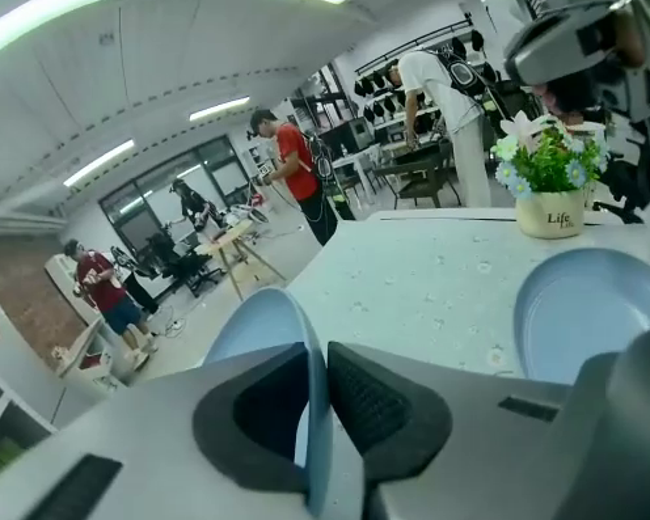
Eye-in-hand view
does pixel <413, 202> sit further than 1.5 m away from the lens
Yes.
I'm trying to tell which is farther from the camera, pixel <304, 260> or pixel <307, 163>.
pixel <304, 260>
Is pixel <460, 266> nearer than 0.2 m to the camera or not?
No.
Not the pixel distance, the real one: how far is pixel <304, 260> from pixel <307, 163>? (in m) A rough figure will do. Digits only.
1.3
Which is farther out, pixel <434, 349> or pixel <305, 246>?
pixel <305, 246>
In this picture, how far from the camera is pixel <421, 182>? (in m) A rough figure will do. Digits only.
1.9
Between pixel <413, 202> and pixel <460, 266>, what's the distance? (in m) A rough figure will do. Digits only.
2.6
